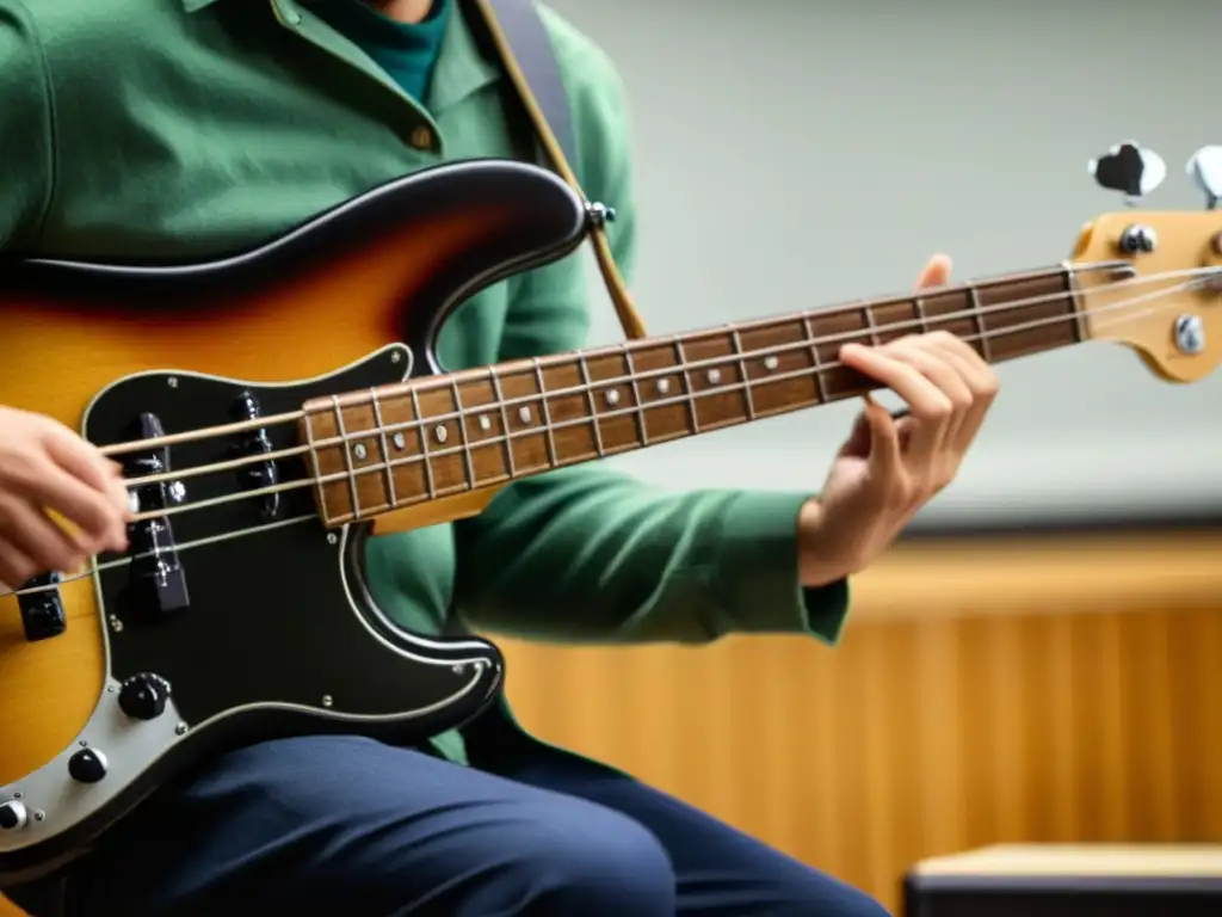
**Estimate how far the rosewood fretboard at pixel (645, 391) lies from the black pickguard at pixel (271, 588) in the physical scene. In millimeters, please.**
268 millimeters.

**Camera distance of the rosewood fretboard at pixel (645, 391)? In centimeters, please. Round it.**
143 centimeters.

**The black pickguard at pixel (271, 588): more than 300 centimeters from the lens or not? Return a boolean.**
False

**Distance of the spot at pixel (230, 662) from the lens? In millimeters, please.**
1327 millimeters.

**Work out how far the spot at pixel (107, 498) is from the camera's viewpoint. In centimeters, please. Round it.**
124 centimeters.

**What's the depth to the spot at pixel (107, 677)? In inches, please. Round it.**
51 inches.

